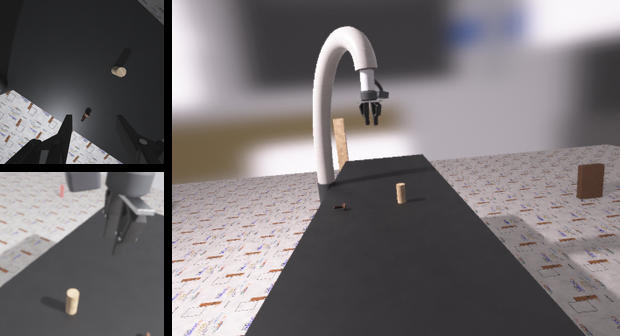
nearest pick (the cylinder @ <119, 71>, the bolt @ <86, 115>):
cylinder
the point at <94, 92> distance from lens (centimeters):
39.2
the point at <145, 44> depth estimate (centimeters):
34.5
the point at <7, 8> distance from lens (centimeters):
35.1
viewer distance to the point at <8, 27> (centimeters):
36.3
straight-line distance the point at <41, 136> to the point at <145, 44> (centimeters):
159.3
camera range to the point at <73, 84> (centimeters):
39.0
